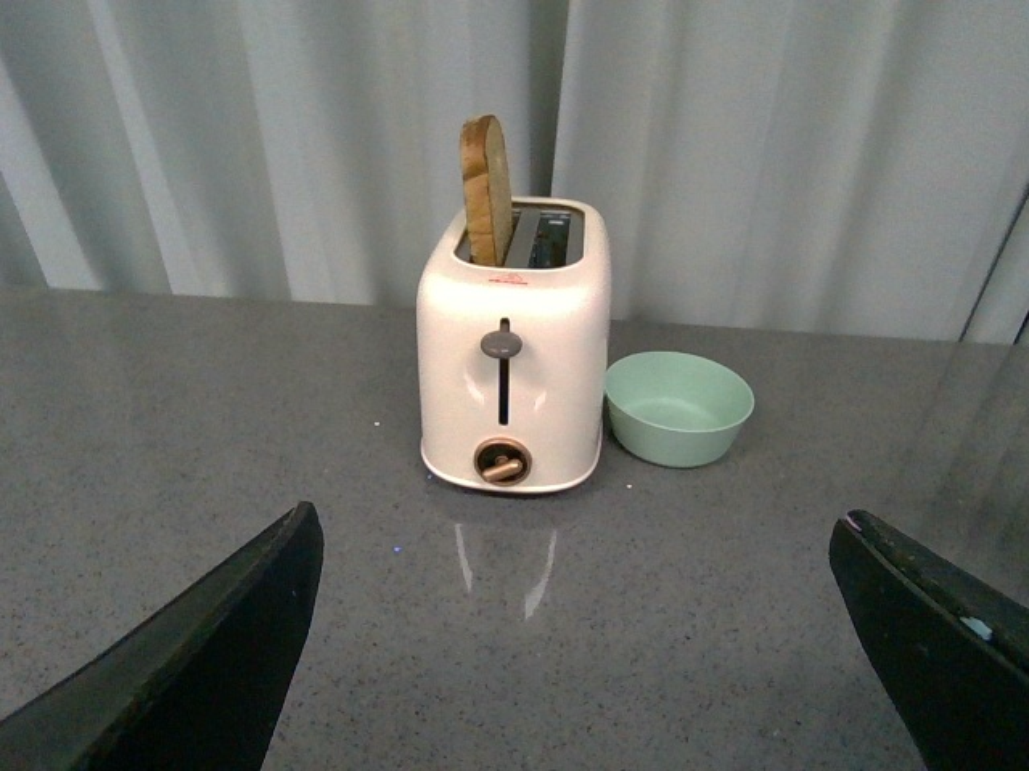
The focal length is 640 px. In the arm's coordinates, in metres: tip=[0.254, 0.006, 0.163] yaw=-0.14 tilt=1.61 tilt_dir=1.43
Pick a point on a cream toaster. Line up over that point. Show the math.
Cream toaster: pixel (515, 355)
Where the gripper would land: below the image
Error right in the image ≈ -0.006 m
Error up in the image ≈ 0.262 m
Image right, in the arm's axes = (cos(yaw), sin(yaw)) = (cos(-0.14), sin(-0.14)) = (0.990, -0.140)
Image up, in the arm's axes = (-sin(yaw), cos(yaw)) = (0.140, 0.990)
Move = error right × image right + error up × image up = -0.006 × (0.990, -0.140) + 0.262 × (0.140, 0.990) = (0.031, 0.260) m
Goal = tip + move = (0.254, 0.006) + (0.031, 0.260) = (0.285, 0.266) m
Length of the move = √(0.031² + 0.260²) = 0.262 m
Lined up to begin with (within 0.02 m)? 0.262 ≥ 0.02, so no
